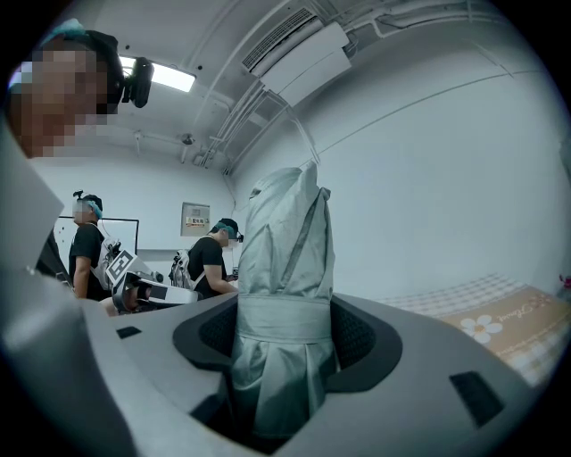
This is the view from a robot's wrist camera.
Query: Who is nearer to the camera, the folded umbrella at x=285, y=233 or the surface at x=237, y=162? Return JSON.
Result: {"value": "folded umbrella at x=285, y=233"}
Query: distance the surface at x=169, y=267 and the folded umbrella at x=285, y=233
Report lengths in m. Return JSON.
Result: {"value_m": 2.21}
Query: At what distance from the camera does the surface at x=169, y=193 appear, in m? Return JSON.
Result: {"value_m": 1.69}
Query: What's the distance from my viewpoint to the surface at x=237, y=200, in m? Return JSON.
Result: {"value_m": 2.36}
